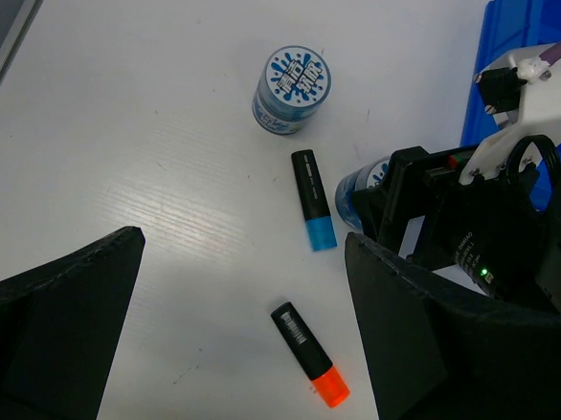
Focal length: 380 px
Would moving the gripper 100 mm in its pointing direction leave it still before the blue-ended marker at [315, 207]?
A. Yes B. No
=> A. Yes
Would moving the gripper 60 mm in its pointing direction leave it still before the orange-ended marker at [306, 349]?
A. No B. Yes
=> A. No
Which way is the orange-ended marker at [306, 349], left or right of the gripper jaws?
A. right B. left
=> A. right
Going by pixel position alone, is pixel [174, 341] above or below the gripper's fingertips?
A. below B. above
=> A. below
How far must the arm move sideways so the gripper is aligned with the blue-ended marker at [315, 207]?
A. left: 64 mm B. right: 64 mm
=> B. right: 64 mm
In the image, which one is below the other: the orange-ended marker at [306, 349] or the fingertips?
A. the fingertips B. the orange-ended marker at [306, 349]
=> B. the orange-ended marker at [306, 349]
